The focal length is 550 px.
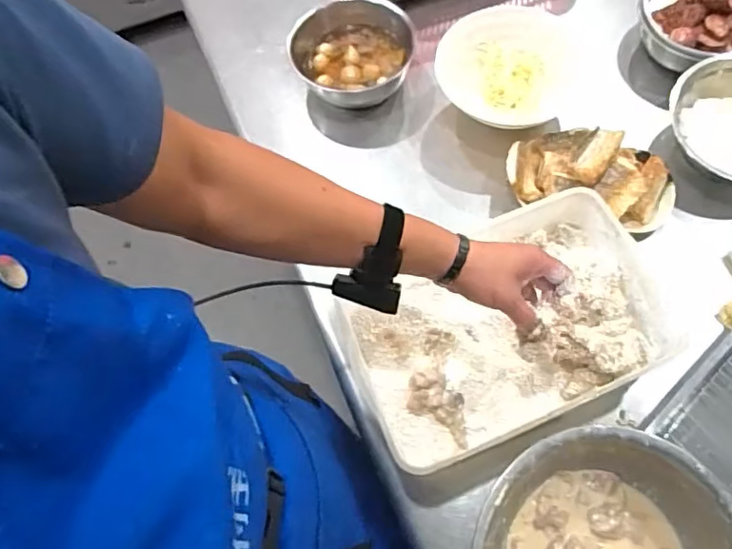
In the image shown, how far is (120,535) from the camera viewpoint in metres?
0.280

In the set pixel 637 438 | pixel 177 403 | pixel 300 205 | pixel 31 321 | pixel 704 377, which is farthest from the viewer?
pixel 704 377

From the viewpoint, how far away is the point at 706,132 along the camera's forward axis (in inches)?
29.81

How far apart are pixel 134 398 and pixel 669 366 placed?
68.2 centimetres

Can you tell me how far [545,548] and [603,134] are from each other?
54.0 centimetres

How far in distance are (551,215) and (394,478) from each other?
386 millimetres

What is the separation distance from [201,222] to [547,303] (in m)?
0.349

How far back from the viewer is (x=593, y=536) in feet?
1.949

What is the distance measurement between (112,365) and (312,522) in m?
0.226

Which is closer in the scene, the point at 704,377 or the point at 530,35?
the point at 704,377

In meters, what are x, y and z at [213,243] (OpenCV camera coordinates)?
(-0.129, -0.027, 0.493)

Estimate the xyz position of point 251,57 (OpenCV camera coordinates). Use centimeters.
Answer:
(-19.2, -37.2, 97.4)

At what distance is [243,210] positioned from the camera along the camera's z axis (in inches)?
18.53

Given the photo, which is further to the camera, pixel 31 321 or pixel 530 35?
pixel 530 35

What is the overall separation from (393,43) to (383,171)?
0.229 m

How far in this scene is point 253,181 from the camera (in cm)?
46.6

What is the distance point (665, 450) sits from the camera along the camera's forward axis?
54.5 centimetres

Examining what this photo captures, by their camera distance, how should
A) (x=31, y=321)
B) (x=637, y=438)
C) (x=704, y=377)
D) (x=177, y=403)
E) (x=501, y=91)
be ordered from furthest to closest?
(x=501, y=91) > (x=704, y=377) > (x=637, y=438) > (x=177, y=403) > (x=31, y=321)

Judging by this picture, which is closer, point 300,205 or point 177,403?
point 177,403

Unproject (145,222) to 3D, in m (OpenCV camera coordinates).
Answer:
(-0.173, -0.042, 0.462)

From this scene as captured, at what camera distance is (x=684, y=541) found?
580 millimetres

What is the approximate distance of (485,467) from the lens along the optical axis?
64.7cm

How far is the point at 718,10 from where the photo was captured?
0.787 metres
